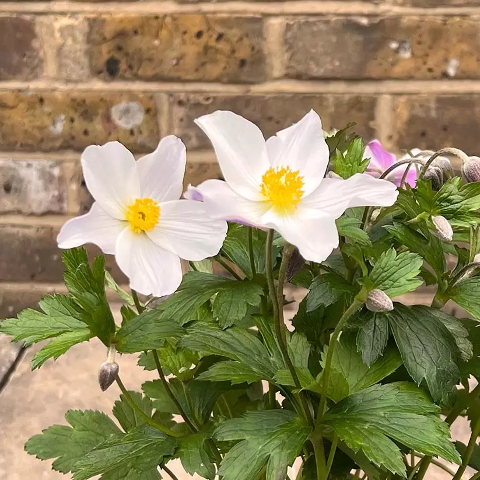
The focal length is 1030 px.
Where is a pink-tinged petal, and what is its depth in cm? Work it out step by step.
Location: (237, 150)
Edge pixels: (217, 111), (261, 198)
Span in pixels = √((261 − 217)² + (198 − 111)²) = 97 px
Physical span ≈ 3.8 cm
Depth = focal length × physical span ÷ span in pixels = 1030 × 3.8 ÷ 97 = 40.4 cm
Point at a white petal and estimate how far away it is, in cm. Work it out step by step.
Location: (348, 195)
Edge pixels: (299, 205), (396, 188)
Span in pixels = √((396 − 299)² + (205 − 188)²) = 98 px
Physical span ≈ 3.7 cm
Depth = focal length × physical span ÷ span in pixels = 1030 × 3.7 ÷ 98 = 38.9 cm
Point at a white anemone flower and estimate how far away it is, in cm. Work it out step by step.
Location: (284, 182)
Edge pixels: (196, 122), (388, 205)
Span in pixels = √((388 − 196)² + (205 − 122)²) = 209 px
Physical span ≈ 8.0 cm
Depth = focal length × physical span ÷ span in pixels = 1030 × 8.0 ÷ 209 = 39.4 cm
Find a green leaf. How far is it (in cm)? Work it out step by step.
Location: (392, 424)
Edge pixels: (329, 412), (458, 454)
Span in pixels = √((458 − 329)² + (454 − 412)²) = 136 px
Physical span ≈ 5.5 cm
Depth = focal length × physical span ÷ span in pixels = 1030 × 5.5 ÷ 136 = 41.7 cm
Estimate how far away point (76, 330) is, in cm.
45.0
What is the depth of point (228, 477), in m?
0.407
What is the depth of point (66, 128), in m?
0.995
